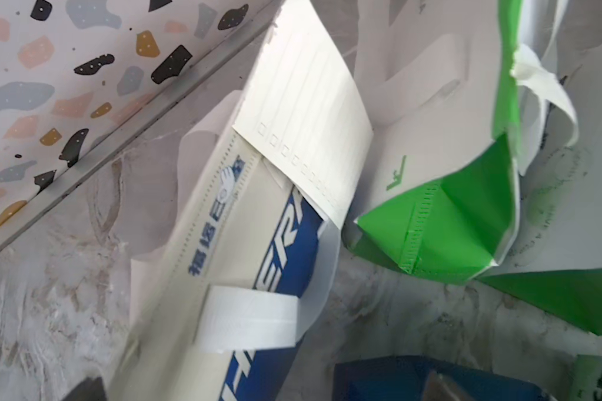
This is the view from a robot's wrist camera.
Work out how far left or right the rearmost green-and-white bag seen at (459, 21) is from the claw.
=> right by 10.3 cm
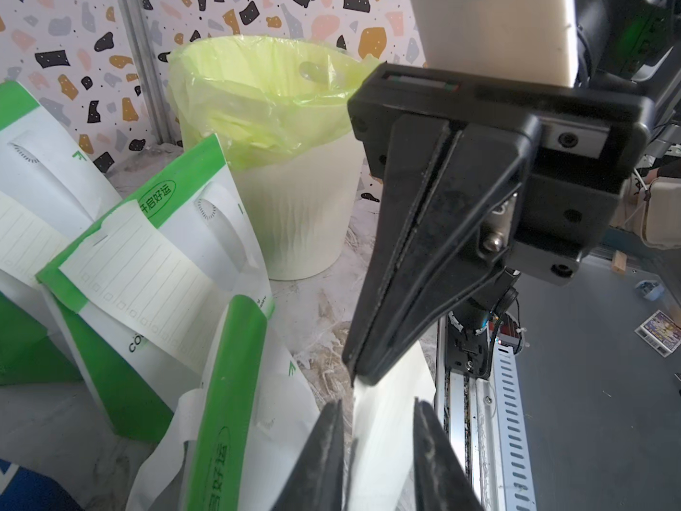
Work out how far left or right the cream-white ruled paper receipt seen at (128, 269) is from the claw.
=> left by 18.7 cm
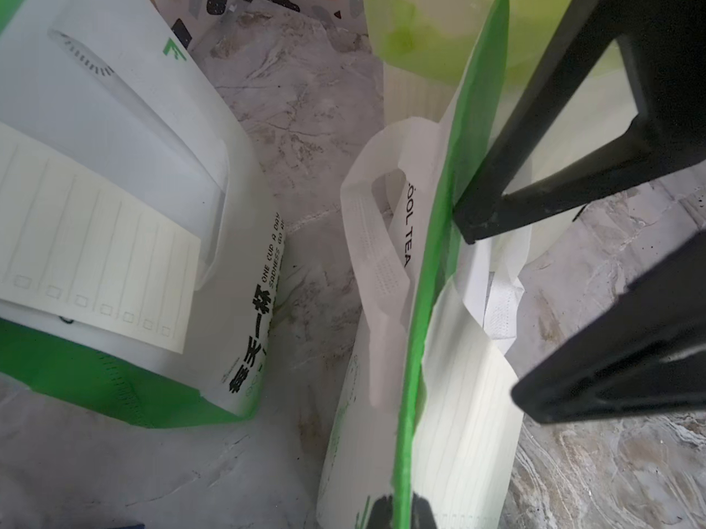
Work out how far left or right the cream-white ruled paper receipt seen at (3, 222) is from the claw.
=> left by 15.5 cm
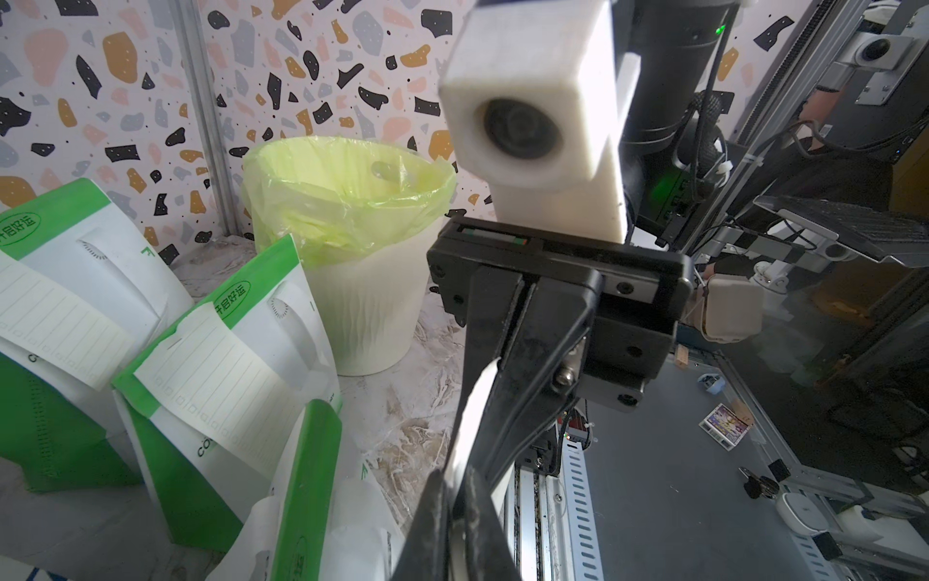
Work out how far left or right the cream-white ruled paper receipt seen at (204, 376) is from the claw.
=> left by 18.8 cm
